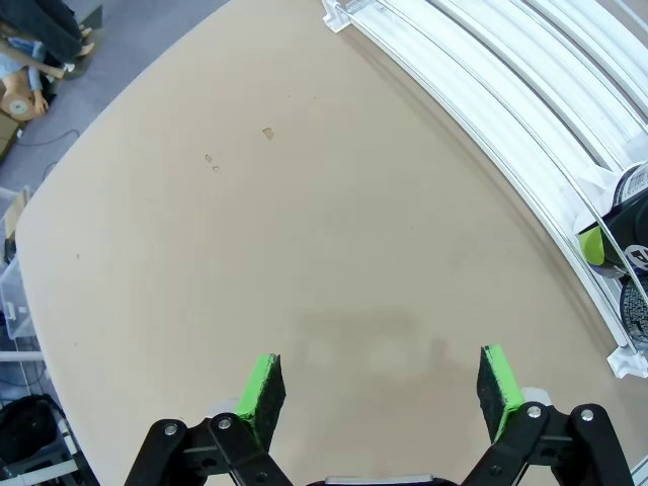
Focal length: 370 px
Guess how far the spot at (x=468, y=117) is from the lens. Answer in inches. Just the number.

9.6

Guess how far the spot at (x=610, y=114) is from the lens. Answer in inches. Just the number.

8.3

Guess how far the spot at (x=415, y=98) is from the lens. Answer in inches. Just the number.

10.3

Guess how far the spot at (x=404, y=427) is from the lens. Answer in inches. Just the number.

9.1

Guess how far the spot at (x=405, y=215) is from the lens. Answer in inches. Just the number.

9.9

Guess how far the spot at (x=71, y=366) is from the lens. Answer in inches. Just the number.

12.6

